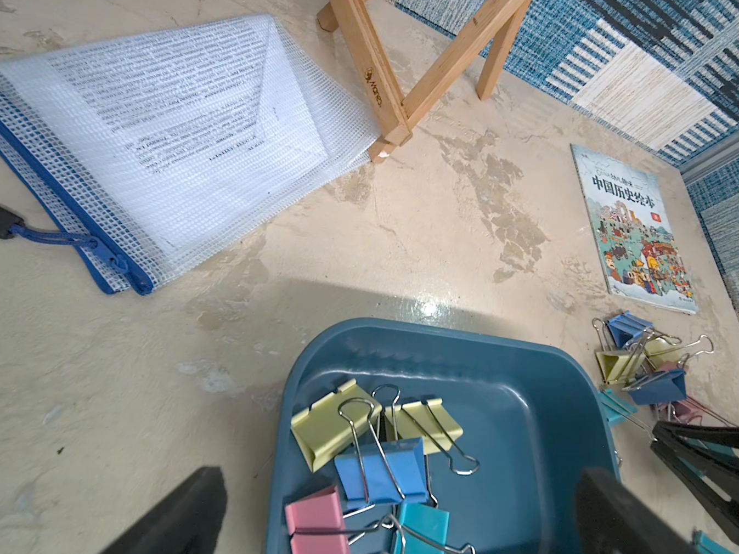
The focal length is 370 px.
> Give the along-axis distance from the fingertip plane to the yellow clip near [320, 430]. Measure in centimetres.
About 10 centimetres.
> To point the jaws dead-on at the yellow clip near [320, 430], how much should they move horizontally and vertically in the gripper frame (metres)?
The gripper should go 0.05 metres to the left and 0.09 metres down.
